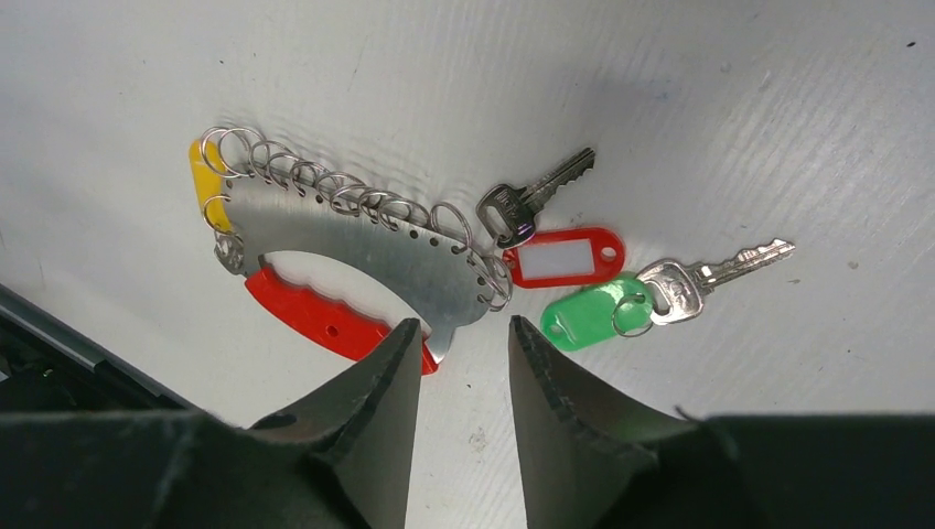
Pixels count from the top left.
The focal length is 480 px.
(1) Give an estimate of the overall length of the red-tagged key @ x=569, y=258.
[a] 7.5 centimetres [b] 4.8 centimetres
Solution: [b] 4.8 centimetres
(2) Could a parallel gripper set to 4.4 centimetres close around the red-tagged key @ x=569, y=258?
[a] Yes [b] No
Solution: [a] Yes
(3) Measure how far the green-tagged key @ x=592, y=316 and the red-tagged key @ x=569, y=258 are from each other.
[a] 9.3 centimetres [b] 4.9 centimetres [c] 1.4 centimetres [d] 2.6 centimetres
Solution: [d] 2.6 centimetres
